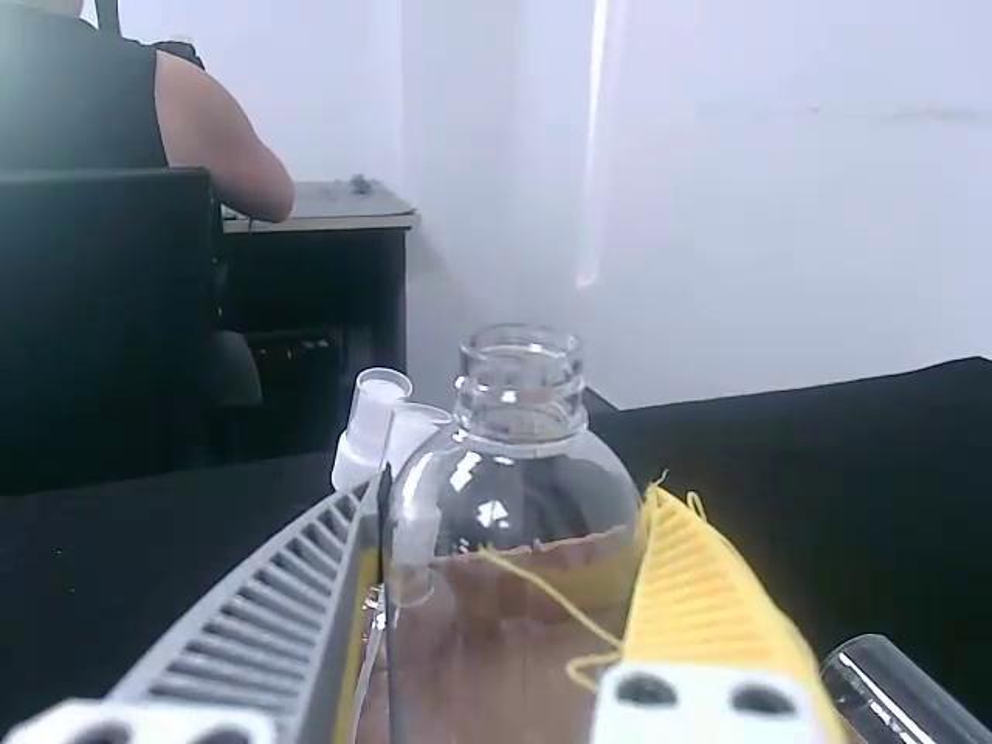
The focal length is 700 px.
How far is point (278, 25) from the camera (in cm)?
180.6
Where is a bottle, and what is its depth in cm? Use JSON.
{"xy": [515, 481], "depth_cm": 10.7}
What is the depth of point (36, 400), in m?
0.619
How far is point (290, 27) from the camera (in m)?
1.813
